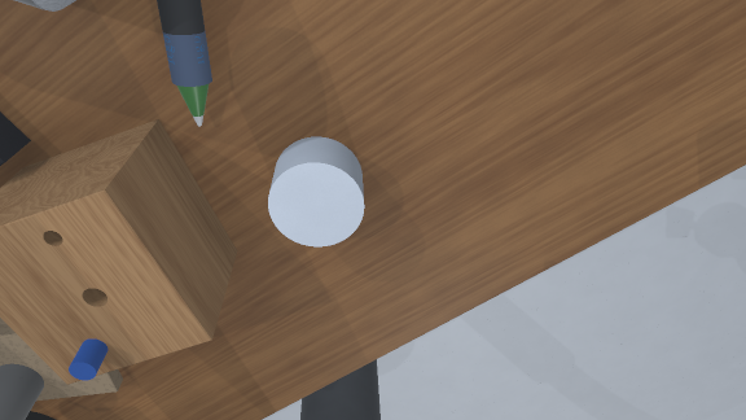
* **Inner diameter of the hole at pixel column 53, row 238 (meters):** 0.007
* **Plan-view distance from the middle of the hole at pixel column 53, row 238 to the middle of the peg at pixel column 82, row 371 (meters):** 0.057
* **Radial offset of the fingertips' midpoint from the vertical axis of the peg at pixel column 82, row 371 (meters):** 0.140
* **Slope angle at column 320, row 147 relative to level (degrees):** 90
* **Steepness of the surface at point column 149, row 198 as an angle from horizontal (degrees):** 90
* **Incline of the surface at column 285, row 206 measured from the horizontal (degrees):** 0
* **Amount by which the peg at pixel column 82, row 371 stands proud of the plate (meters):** 0.014
